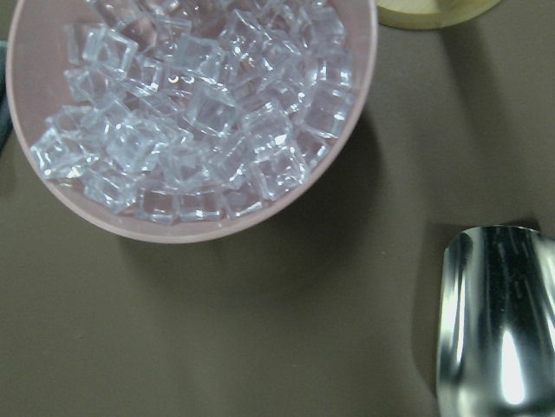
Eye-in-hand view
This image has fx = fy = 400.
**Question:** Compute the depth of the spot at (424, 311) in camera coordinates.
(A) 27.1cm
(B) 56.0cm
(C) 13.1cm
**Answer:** A

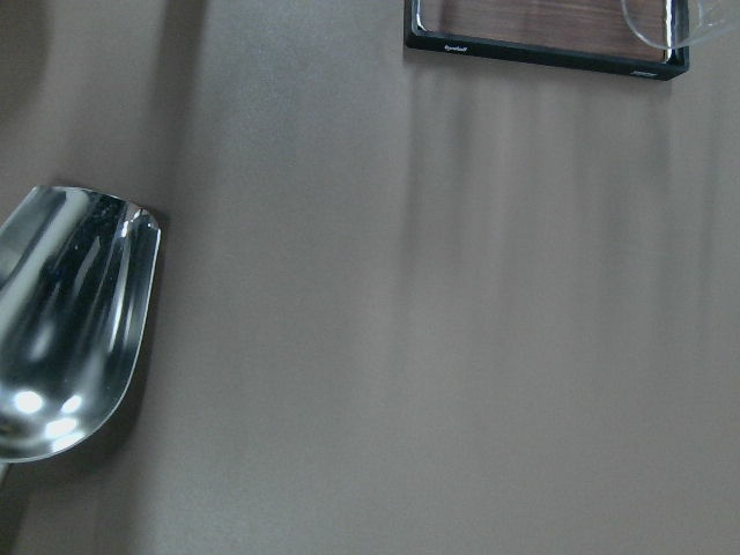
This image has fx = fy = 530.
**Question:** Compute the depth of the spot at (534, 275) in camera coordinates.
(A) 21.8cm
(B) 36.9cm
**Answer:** B

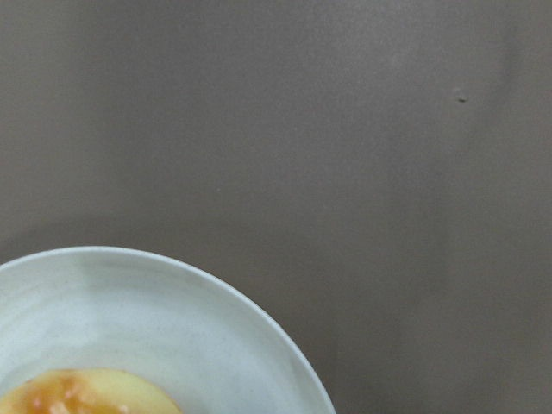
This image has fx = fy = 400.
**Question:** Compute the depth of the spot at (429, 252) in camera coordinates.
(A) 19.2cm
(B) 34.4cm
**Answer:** A

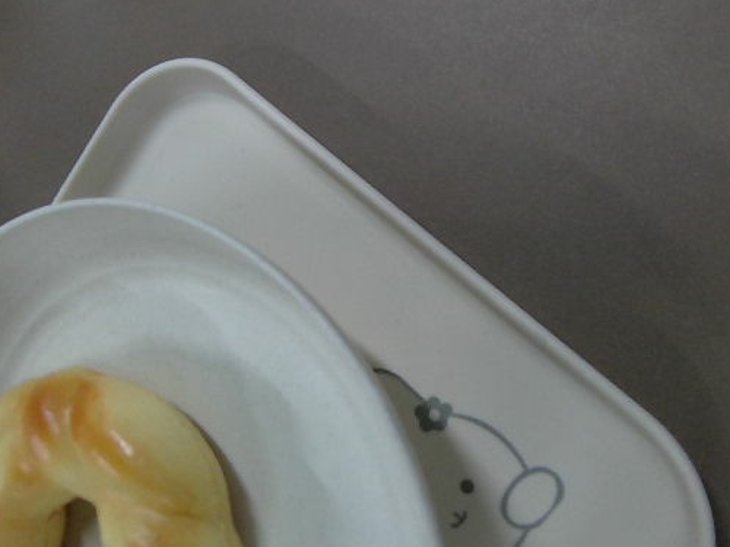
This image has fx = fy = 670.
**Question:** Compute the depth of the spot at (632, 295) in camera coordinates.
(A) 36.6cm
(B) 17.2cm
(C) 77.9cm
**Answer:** B

